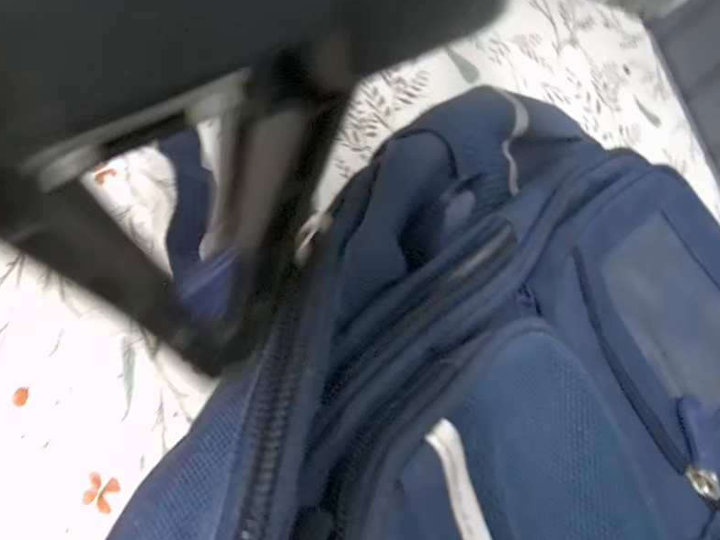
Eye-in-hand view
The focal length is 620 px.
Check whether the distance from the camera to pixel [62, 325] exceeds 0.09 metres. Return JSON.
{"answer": true}
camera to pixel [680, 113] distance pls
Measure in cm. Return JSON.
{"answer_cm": 56.4}
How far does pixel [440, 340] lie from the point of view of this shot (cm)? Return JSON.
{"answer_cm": 22.3}
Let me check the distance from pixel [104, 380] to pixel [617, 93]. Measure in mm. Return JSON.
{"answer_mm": 449}
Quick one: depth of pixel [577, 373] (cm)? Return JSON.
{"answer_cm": 24.4}
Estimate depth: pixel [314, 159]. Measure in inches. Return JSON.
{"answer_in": 4.0}
